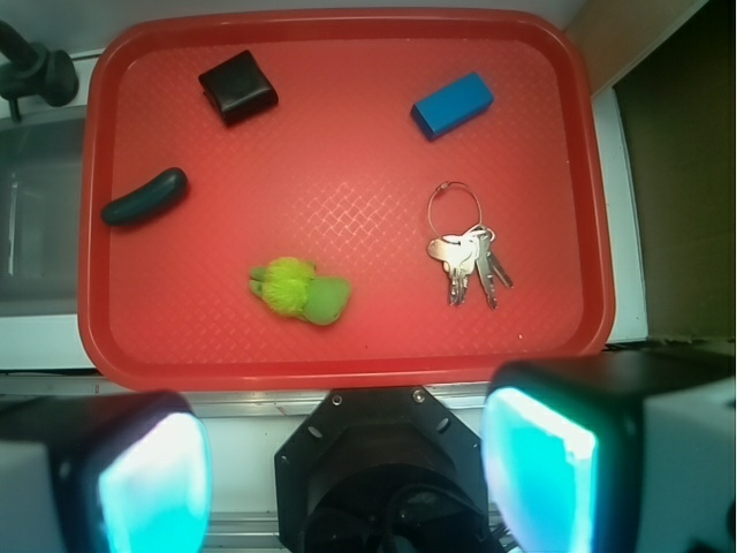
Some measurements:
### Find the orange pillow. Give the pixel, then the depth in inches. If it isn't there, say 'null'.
null

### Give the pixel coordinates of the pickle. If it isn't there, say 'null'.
column 145, row 197

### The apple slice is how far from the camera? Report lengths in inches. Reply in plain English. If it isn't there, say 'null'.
null

